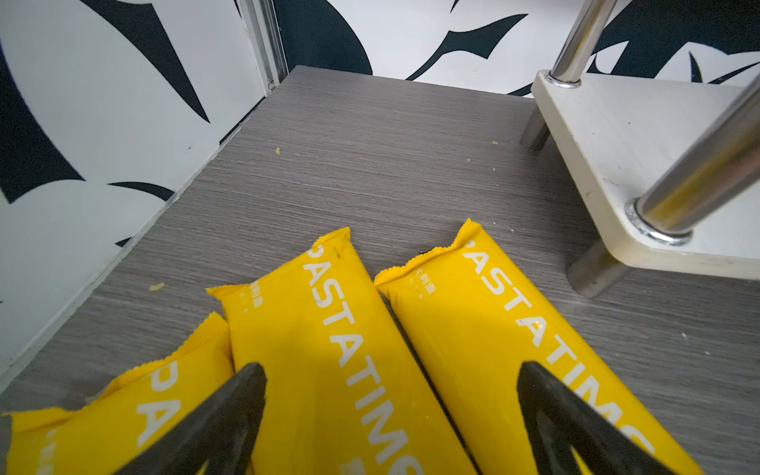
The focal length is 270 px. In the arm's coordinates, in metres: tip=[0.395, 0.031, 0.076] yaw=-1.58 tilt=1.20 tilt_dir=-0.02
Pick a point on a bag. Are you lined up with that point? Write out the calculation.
Bag: pixel (88, 441)
Where the gripper would land, going straight down: (383, 404)
Gap right in the picture: about -0.120 m
Gap up in the picture: about -0.012 m
Picture right, in the arm's axes = (cos(yaw), sin(yaw)) = (cos(-1.58), sin(-1.58)) = (-0.009, -1.000)
Picture up, in the arm's axes = (-sin(yaw), cos(yaw)) = (1.000, -0.009)
Move = gap right * picture right + gap up * picture up = -0.120 * (-0.009, -1.000) + (-0.012) * (1.000, -0.009) = (-0.011, 0.120) m
New position = tip + move = (0.395, 0.031) + (-0.011, 0.120) = (0.384, 0.151) m
Distance to move = sqrt((-0.011)^2 + 0.120^2) = 0.121 m
Lined up (within 0.02 m)? 0.121 >= 0.02, so no
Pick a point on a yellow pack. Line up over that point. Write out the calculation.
Yellow pack: pixel (479, 320)
Where the gripper would land, going straight down: (383, 404)
Gap right in the picture: about 0.053 m
Gap up in the picture: about 0.037 m
Picture right, in the arm's axes = (cos(yaw), sin(yaw)) = (cos(-1.58), sin(-1.58)) = (-0.009, -1.000)
Picture up, in the arm's axes = (-sin(yaw), cos(yaw)) = (1.000, -0.009)
Move = gap right * picture right + gap up * picture up = 0.053 * (-0.009, -1.000) + 0.037 * (1.000, -0.009) = (0.037, -0.053) m
New position = tip + move = (0.395, 0.031) + (0.037, -0.053) = (0.432, -0.022) m
Distance to move = sqrt(0.037^2 + (-0.053)^2) = 0.065 m
Already lined up (within 0.02 m)? 0.065 >= 0.02, so no
